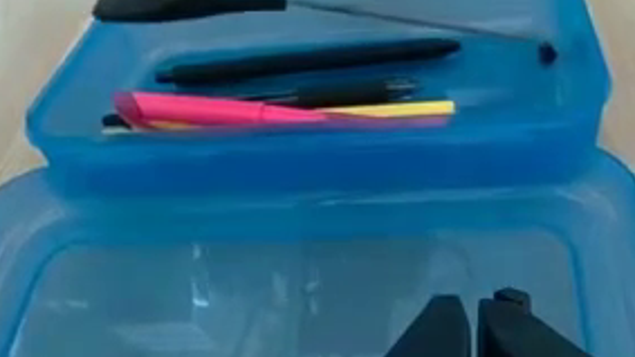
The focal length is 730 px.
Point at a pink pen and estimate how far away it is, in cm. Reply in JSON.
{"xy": [146, 106], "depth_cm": 30.1}
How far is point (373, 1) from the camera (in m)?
0.36
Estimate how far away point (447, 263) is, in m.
0.25
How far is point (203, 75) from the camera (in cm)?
34.6
